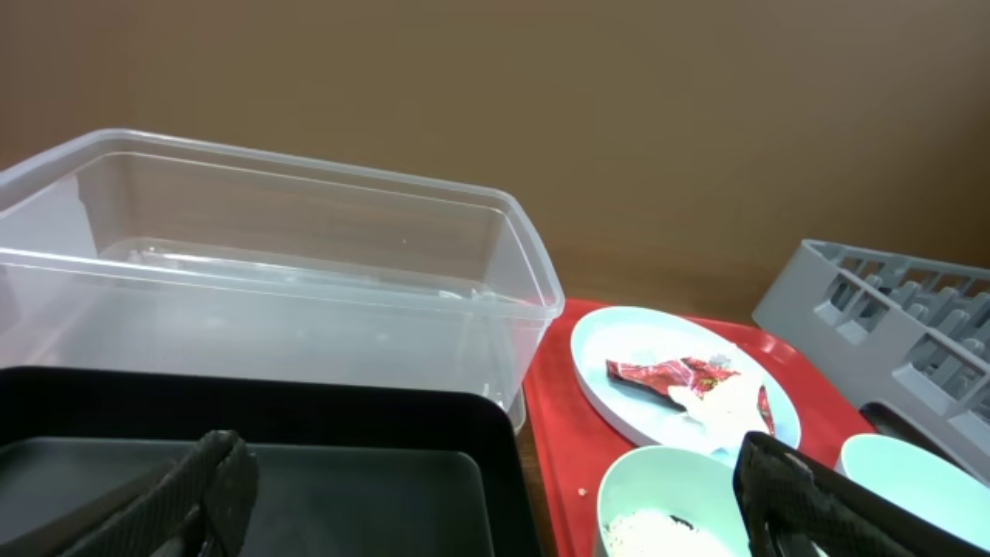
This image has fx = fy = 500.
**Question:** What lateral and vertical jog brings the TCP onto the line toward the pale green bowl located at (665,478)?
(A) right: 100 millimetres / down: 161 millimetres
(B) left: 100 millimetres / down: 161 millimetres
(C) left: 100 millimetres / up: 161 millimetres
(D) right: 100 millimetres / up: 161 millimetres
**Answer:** A

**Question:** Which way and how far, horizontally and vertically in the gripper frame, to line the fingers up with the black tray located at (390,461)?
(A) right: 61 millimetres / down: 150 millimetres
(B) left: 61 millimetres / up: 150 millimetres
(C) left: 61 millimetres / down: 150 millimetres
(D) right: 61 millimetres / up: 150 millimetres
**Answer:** C

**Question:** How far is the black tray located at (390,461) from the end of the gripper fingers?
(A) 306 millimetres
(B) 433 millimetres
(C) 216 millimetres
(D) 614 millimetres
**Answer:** C

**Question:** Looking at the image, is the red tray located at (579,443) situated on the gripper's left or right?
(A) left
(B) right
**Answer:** B

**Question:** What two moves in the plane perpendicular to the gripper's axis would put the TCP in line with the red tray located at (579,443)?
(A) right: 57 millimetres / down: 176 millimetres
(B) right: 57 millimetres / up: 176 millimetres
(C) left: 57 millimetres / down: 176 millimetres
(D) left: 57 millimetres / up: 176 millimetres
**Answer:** A

